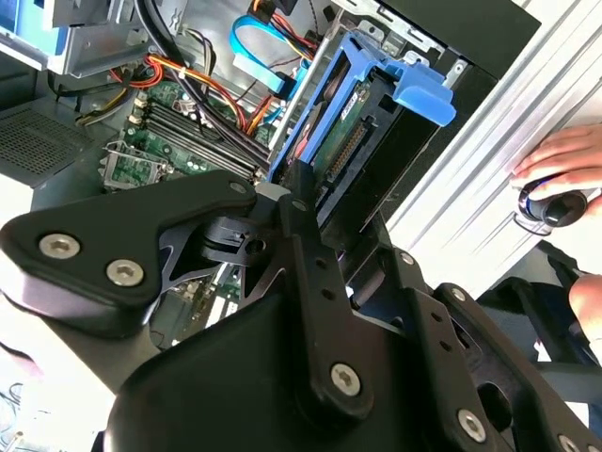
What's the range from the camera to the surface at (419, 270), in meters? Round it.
~0.12 m
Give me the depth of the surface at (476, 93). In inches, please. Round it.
~9 in
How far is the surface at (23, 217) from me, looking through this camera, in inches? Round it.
~3 in
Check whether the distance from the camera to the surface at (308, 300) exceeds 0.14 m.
no
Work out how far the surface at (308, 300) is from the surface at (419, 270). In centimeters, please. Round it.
~6 cm
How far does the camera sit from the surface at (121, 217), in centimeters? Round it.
~8 cm
